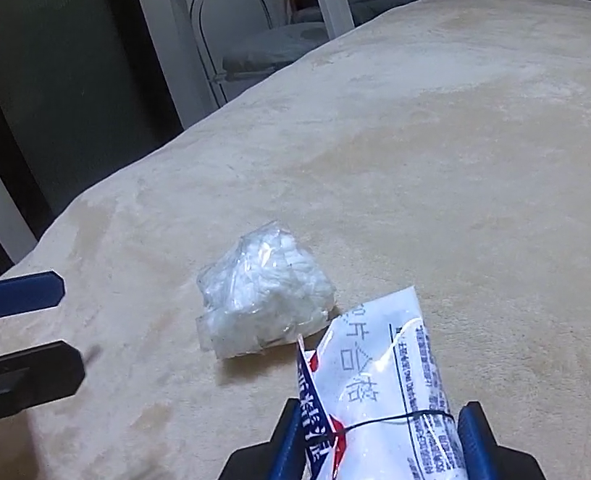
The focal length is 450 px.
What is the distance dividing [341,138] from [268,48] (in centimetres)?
103.1

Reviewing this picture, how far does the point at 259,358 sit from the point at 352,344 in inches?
3.77

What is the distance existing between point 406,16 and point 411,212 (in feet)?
2.34

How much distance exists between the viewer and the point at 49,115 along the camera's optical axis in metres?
1.28

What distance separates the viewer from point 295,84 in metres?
0.53

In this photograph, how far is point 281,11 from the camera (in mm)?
1550

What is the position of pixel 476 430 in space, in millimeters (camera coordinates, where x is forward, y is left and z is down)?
(92, -42, 45)

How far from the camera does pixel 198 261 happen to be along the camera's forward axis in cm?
27.2

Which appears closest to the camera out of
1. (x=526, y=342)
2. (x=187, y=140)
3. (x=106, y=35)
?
(x=526, y=342)

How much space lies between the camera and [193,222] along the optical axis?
0.31 m

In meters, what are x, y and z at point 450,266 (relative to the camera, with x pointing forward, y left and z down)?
(0.207, -0.075, 0.012)

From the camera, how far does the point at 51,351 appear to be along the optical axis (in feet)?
0.41

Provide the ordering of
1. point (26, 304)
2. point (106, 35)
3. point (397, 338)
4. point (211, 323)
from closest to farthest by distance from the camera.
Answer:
point (397, 338) < point (211, 323) < point (26, 304) < point (106, 35)

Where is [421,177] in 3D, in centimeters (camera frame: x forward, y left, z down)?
(27.8, -8.0, -4.1)

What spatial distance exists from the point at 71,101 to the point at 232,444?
4.912 feet

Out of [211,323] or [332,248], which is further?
[332,248]

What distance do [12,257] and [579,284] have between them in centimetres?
151.6

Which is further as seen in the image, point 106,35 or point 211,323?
point 106,35

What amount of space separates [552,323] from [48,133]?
1528 millimetres

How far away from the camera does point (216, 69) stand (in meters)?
1.36

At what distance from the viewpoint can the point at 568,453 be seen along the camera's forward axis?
12.1 centimetres

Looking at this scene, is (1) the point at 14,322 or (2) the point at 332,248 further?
(1) the point at 14,322

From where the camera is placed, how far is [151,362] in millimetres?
221
